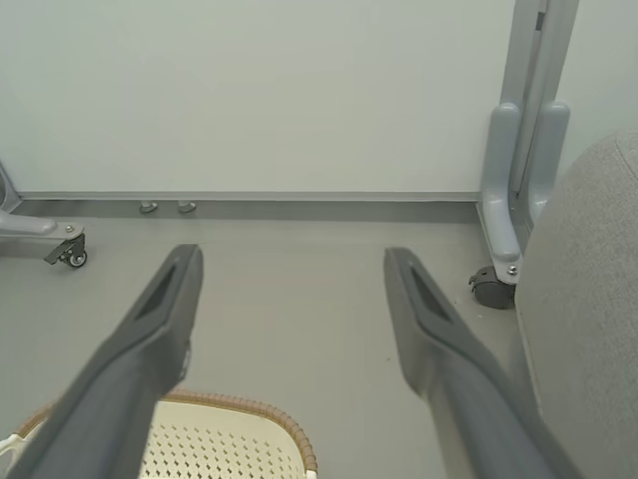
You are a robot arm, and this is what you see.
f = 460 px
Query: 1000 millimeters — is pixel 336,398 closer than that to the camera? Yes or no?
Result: Yes.
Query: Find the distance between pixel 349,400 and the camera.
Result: 591 millimeters.
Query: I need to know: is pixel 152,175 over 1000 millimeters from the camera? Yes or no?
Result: No.
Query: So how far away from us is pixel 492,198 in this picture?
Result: 755 millimeters.
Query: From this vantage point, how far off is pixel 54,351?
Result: 679 millimeters.
